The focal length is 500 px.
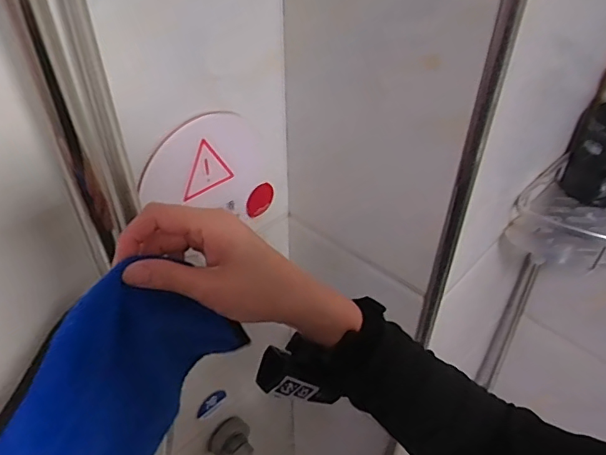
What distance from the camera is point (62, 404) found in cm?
29.8

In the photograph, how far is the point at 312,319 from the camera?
13.47 inches

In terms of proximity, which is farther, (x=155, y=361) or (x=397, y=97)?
(x=397, y=97)

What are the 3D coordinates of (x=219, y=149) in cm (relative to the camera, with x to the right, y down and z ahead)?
(-7.8, -7.3, 47.2)

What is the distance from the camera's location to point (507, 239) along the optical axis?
1.825 ft

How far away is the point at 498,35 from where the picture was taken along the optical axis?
0.333 meters

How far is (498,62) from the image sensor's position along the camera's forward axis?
0.344 meters

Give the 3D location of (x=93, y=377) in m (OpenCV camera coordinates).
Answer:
(-0.129, 0.093, 0.314)

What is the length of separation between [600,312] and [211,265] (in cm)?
66.1

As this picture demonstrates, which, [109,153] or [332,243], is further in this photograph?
[332,243]

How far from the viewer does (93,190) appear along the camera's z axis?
34.2 centimetres

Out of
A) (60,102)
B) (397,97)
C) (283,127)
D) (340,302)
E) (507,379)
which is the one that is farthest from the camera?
(507,379)

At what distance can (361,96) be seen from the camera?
42.7cm

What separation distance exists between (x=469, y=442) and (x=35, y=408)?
0.997ft

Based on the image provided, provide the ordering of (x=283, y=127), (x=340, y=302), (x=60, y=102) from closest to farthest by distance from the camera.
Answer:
(x=60, y=102) < (x=340, y=302) < (x=283, y=127)

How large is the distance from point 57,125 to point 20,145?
0.170ft

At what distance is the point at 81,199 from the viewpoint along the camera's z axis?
341 mm

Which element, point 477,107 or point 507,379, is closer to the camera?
point 477,107

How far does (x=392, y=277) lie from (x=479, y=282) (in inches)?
14.57

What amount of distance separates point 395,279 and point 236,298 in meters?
0.243

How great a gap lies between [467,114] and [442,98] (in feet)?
0.073

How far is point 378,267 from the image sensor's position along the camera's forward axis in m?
0.533

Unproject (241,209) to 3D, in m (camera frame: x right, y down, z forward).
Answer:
(-0.064, -0.019, 0.523)
